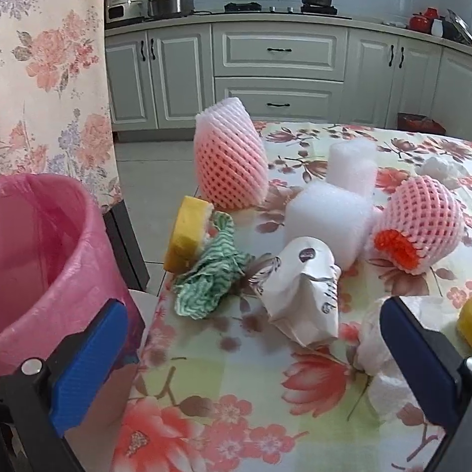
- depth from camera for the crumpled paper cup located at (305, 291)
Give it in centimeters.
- 21.2 centimeters
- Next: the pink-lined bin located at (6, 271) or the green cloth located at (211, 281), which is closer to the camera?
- the green cloth
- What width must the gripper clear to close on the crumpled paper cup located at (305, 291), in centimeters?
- 6.0 centimeters
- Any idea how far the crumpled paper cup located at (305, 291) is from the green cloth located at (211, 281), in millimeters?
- 77 millimeters
